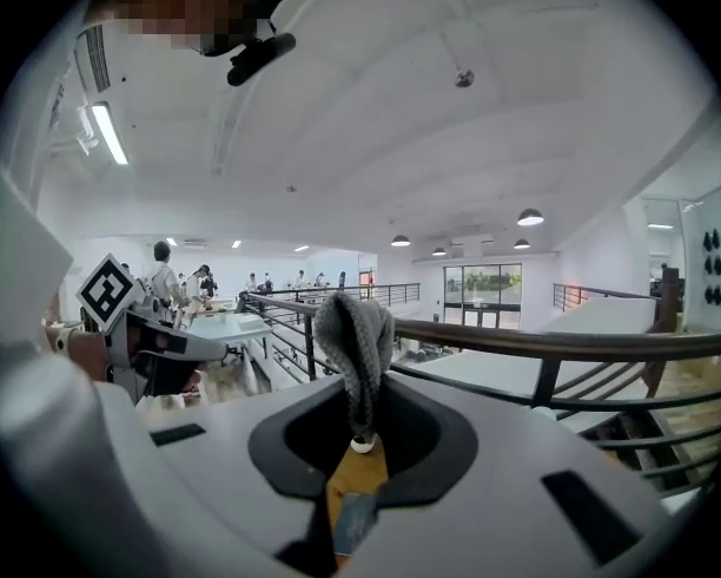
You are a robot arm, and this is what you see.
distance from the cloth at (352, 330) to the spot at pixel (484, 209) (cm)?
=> Around 539.7 centimeters.
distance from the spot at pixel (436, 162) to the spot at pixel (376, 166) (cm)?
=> Around 115.1 centimeters.
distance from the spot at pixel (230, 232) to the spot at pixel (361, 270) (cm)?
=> Around 357.1 centimeters.
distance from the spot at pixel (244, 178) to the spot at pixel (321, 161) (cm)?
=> Around 158.8 centimeters.
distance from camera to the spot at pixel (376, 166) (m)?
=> About 3.014 meters.
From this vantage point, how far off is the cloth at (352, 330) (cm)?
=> Close to 9.1 centimeters.
